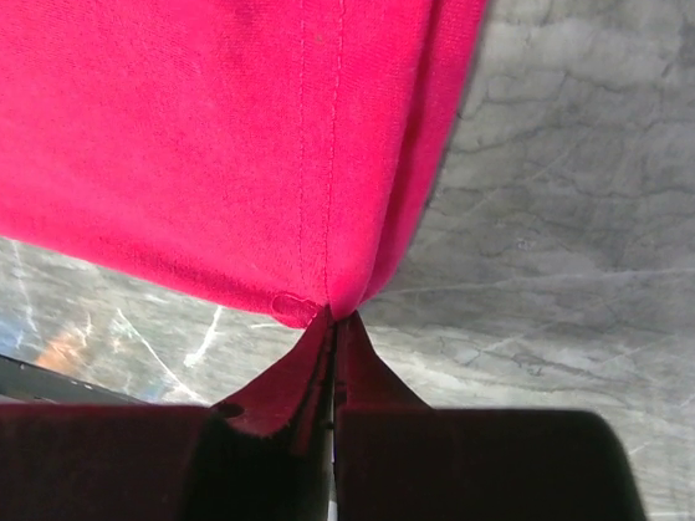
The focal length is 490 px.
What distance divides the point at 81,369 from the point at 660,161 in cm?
33.1

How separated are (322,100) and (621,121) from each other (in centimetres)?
4.9

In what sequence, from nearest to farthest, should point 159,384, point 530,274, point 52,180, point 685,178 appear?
point 685,178
point 530,274
point 52,180
point 159,384

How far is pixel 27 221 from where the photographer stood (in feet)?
0.502

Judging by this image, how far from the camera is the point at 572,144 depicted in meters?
0.081

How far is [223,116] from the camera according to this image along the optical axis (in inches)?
3.82

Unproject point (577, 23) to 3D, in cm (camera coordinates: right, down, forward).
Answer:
(3.2, -3.3, 6.6)

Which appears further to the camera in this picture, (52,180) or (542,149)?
(52,180)

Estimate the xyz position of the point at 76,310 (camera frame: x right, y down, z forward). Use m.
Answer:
(-0.122, 0.022, 0.221)

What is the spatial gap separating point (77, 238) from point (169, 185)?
5.3 centimetres

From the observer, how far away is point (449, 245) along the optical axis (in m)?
0.112

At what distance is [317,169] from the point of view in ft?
0.326

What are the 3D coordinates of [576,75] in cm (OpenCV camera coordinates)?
(3.4, -2.8, 7.2)

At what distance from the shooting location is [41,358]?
0.320 m

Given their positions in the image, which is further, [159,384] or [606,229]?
[159,384]

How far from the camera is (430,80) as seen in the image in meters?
0.077

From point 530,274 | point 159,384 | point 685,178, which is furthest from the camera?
point 159,384

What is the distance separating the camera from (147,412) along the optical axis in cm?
3.4

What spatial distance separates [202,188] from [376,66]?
2.22 inches

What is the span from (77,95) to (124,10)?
29 millimetres

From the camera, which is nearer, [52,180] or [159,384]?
[52,180]

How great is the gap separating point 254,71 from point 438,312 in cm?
8.0

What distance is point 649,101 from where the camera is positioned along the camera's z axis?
0.072m
